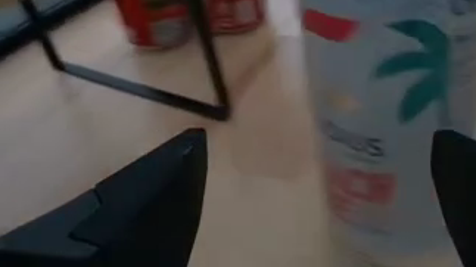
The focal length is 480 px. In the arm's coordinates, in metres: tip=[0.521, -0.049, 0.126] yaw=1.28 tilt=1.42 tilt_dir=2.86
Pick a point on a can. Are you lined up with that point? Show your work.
Can: pixel (398, 120)
Going straight down, the gripper lands: below the picture
Offset right in the picture ≈ 0.024 m
Offset up in the picture ≈ 0.031 m
Picture right, in the arm's axes = (cos(yaw), sin(yaw)) = (cos(1.28), sin(1.28)) = (0.287, 0.958)
Picture up, in the arm's axes = (-sin(yaw), cos(yaw)) = (-0.958, 0.287)
Move = offset right × picture right + offset up × picture up = 0.024 × (0.287, 0.958) + 0.031 × (-0.958, 0.287) = (-0.023, 0.032) m
Target = tip + move = (0.521, -0.049) + (-0.023, 0.032) = (0.498, -0.017) m
Distance to move = √((-0.023)² + 0.032²) = 0.039 m
Lined up (within 0.02 m)? 0.039 ≥ 0.02, so no
